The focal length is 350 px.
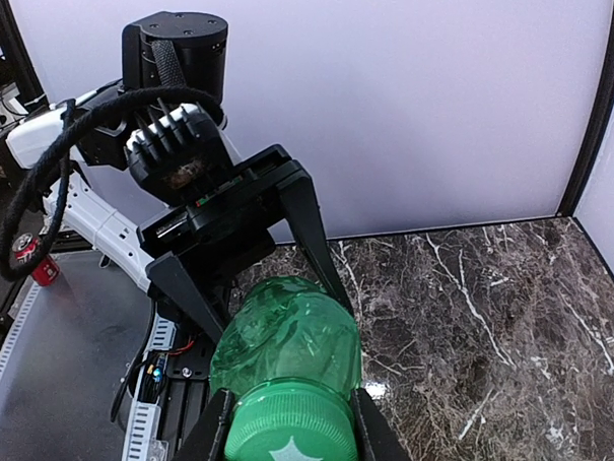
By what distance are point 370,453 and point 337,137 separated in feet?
1.680

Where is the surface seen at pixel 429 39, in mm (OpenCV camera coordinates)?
(179, -273, 427)

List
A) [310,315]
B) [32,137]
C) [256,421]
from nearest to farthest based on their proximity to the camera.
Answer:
1. [256,421]
2. [310,315]
3. [32,137]

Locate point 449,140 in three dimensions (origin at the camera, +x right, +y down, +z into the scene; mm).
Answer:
(240, -150, 540)

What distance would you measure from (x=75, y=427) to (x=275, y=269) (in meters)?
0.433

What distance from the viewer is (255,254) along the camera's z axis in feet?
0.739

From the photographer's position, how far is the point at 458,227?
2.031 ft

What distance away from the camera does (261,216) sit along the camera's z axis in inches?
7.92

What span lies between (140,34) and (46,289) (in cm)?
68.4

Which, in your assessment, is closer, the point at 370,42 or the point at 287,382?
the point at 287,382

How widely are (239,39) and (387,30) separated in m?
0.205

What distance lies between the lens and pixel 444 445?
35.4 centimetres

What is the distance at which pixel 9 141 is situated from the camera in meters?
0.298

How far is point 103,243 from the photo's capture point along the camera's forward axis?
1.307 feet

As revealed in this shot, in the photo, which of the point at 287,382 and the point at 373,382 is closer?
the point at 287,382

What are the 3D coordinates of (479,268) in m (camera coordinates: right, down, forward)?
(0.295, 0.065, 0.544)

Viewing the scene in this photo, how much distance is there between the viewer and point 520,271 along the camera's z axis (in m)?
0.525

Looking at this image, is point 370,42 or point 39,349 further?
point 39,349

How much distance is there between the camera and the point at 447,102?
49.4 centimetres

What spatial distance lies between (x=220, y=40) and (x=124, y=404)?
49.7 cm

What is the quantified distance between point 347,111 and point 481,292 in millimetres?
357

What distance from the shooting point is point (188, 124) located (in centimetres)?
11.0

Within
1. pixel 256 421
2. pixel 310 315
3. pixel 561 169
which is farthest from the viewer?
pixel 561 169
